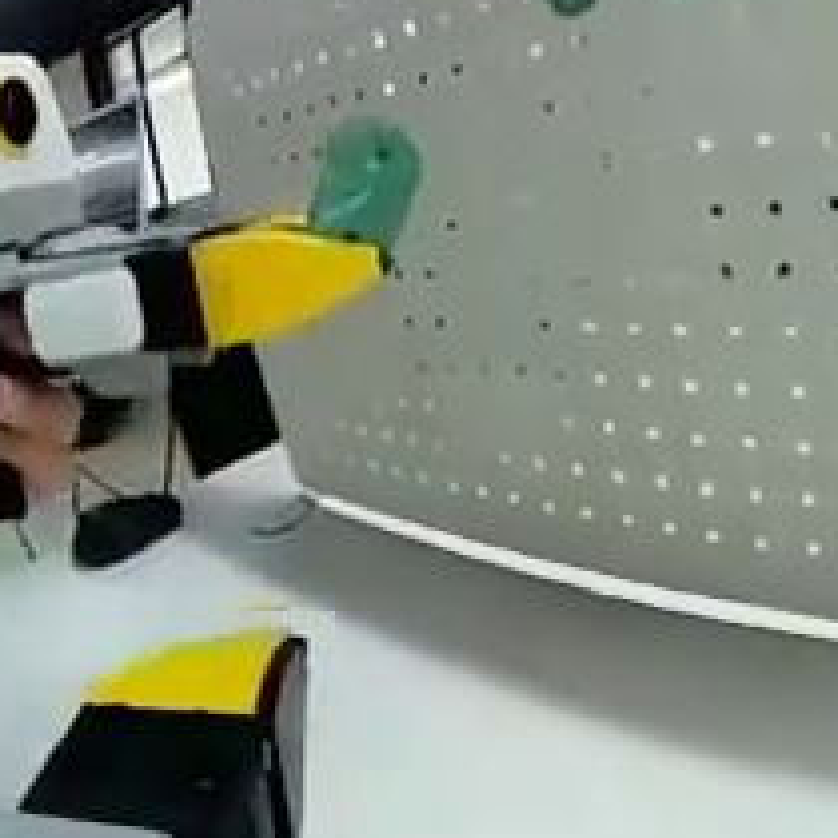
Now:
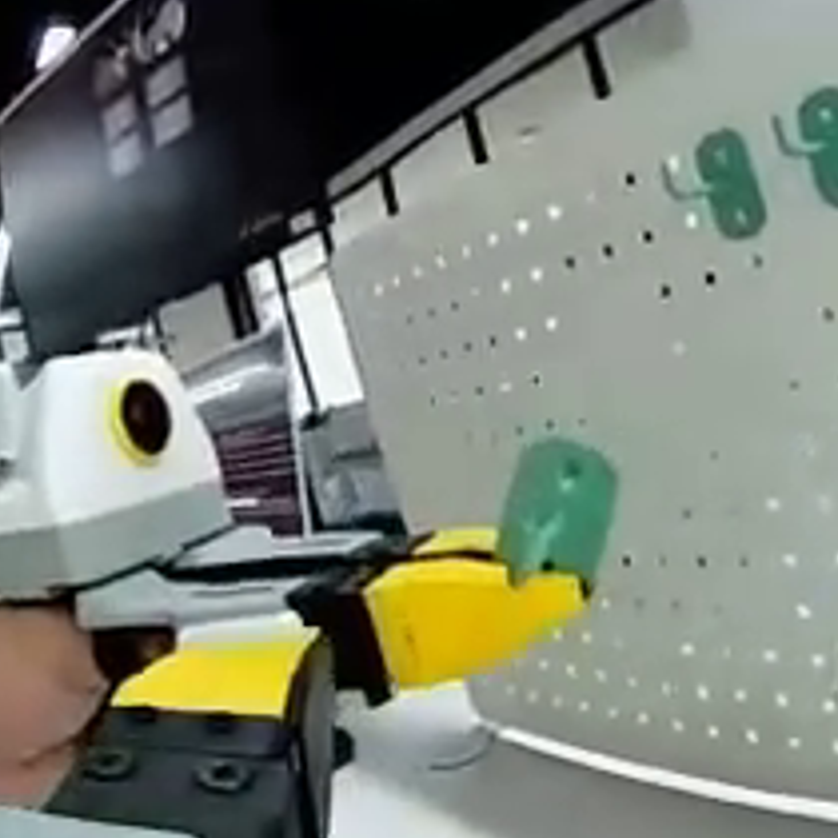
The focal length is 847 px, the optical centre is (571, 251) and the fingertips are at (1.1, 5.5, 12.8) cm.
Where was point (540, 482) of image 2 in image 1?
[350, 161]
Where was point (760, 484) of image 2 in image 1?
[568, 251]
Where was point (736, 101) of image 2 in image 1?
out of view
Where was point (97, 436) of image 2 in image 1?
out of view
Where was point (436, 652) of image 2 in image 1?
[249, 302]
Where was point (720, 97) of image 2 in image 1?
out of view
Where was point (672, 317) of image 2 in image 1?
[500, 82]
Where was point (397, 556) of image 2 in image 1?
[219, 230]
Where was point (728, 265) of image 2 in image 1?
[556, 39]
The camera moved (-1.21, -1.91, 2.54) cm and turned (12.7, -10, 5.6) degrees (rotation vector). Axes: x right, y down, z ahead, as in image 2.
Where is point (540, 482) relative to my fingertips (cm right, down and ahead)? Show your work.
Match in image 1: (350, 161)
Lens distortion: too large to triangulate
Depth ~ 19.2 cm
Right of the camera ~ -0.7 cm
Down from the camera ~ 5.4 cm
Offset = (right, down, depth) - fingertips = (-0.7, 5.4, 19.2) - (1.1, 5.5, 12.8) = (-1.8, -0.1, 6.4) cm
Is that point where the fingertips would close? no
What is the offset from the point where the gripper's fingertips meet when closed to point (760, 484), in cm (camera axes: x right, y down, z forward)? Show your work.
Match in image 1: (568, 251)
Lens distortion: too large to triangulate
Depth ~ 35.0 cm
Right of the camera ~ 8.1 cm
Down from the camera ~ 10.1 cm
Offset = (right, down, depth) - fingertips = (8.1, 10.1, 35.0) - (1.1, 5.5, 12.8) = (7.0, 4.6, 22.2) cm
Is that point where the fingertips would close? no
